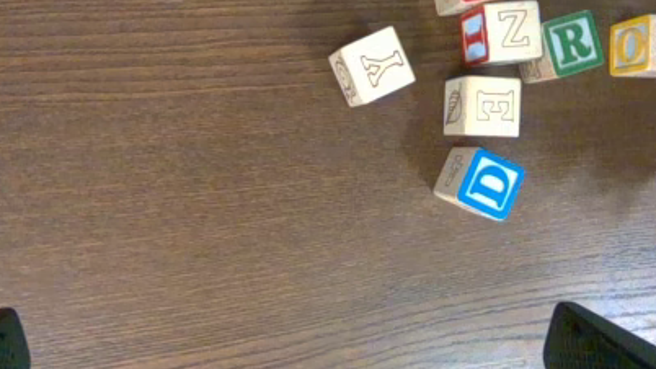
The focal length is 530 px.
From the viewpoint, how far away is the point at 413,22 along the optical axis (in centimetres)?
29.9

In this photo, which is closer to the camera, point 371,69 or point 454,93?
point 371,69

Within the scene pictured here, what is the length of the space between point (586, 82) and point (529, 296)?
131mm

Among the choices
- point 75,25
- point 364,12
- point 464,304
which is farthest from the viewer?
point 464,304

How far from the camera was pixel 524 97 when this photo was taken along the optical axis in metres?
0.316

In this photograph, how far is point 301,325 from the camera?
0.299 metres

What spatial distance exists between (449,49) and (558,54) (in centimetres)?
5.7

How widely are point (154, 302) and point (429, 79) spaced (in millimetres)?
196

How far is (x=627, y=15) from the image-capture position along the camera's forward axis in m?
0.325

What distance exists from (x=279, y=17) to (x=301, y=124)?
0.060 m

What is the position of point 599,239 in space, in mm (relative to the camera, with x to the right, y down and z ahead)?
(162, 32, 332)

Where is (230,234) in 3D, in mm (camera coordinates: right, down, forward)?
(-53, 27, 288)

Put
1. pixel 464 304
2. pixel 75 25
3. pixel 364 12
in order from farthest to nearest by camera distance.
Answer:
pixel 464 304 > pixel 364 12 > pixel 75 25

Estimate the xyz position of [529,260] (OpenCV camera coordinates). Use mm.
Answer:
(118, 44, 324)

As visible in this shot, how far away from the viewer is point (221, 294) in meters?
0.289

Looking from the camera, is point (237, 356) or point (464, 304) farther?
point (464, 304)

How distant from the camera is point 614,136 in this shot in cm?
32.9

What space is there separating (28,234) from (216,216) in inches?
3.84

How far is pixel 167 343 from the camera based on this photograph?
0.286 m

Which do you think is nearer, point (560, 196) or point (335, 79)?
point (335, 79)

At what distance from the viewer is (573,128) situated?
32.3 centimetres

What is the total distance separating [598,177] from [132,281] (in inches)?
10.85

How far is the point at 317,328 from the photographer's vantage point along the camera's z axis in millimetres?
301
